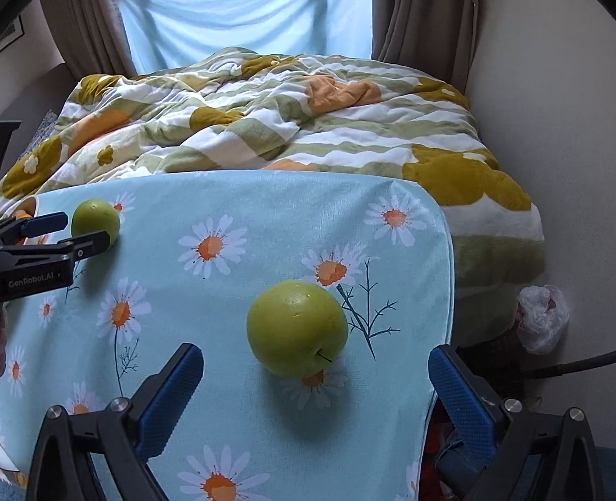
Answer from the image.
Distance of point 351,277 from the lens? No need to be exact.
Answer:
About 19 cm
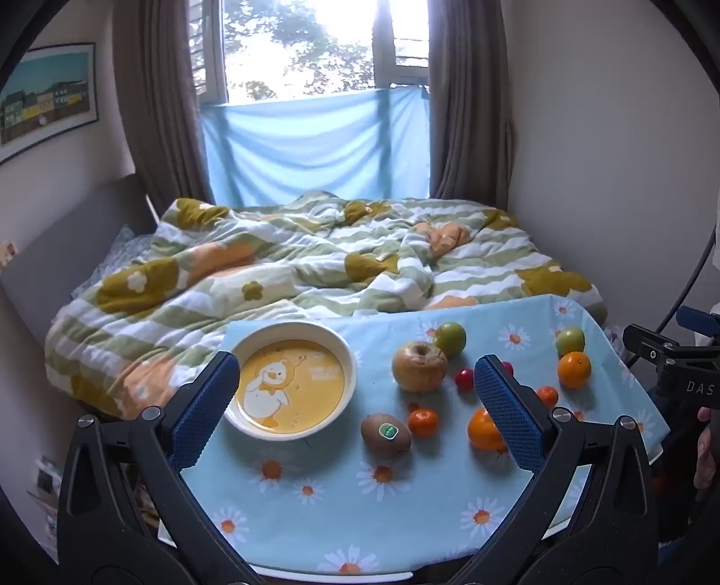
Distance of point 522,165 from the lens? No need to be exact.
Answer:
About 115 cm
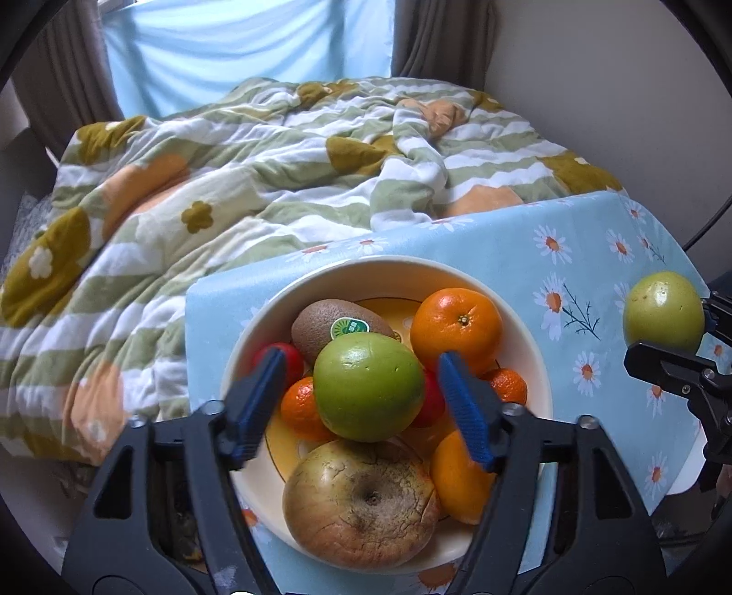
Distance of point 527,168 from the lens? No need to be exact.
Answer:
About 58 cm
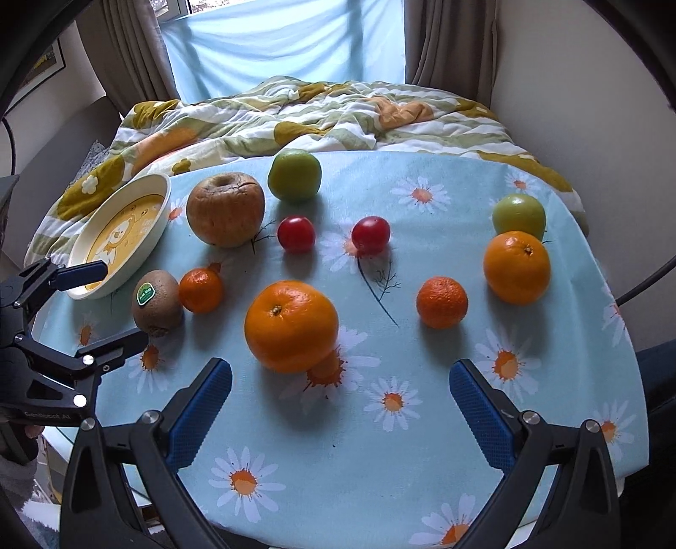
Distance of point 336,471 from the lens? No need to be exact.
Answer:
About 13 cm
